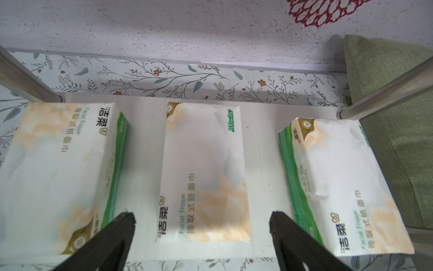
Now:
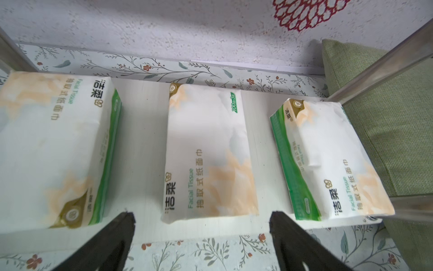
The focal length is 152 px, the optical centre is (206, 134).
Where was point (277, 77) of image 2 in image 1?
[292, 77]
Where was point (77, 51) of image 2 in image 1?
[94, 58]
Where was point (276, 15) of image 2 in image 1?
[291, 12]
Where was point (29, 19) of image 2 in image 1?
[52, 31]
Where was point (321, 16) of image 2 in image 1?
[344, 9]
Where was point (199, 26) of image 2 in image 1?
[208, 28]
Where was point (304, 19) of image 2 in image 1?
[324, 14]
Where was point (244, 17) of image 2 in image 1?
[255, 16]
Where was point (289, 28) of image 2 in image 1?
[307, 24]
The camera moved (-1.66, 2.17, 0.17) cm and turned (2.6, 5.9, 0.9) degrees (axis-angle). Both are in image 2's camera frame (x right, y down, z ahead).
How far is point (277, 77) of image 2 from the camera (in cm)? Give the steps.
Same point in image 1: (292, 77)
Lens distortion: small
Without the rotation = (292, 77) rotated by (-2.6, -5.9, -0.9) degrees = (271, 86)
Disparity in y = 86 - 77 = 9 px, too small to triangulate
Estimated depth: about 37.4 cm
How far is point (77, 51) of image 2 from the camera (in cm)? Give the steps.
Same point in image 1: (94, 58)
Lens distortion: small, but non-square pixels can throw off triangulation
Estimated depth: about 30.7 cm
